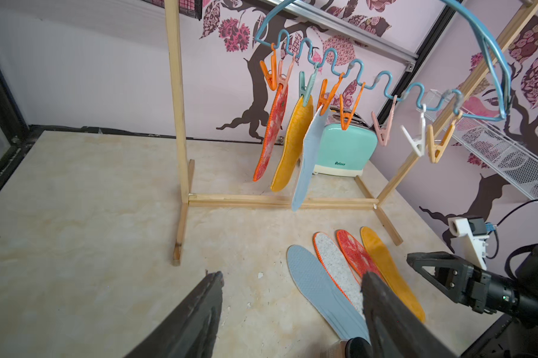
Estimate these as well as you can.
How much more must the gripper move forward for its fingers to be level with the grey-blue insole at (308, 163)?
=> approximately 12.9 in
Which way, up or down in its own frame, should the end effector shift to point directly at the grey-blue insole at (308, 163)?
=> down
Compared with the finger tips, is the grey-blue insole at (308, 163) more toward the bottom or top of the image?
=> top
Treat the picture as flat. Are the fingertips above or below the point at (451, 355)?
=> above
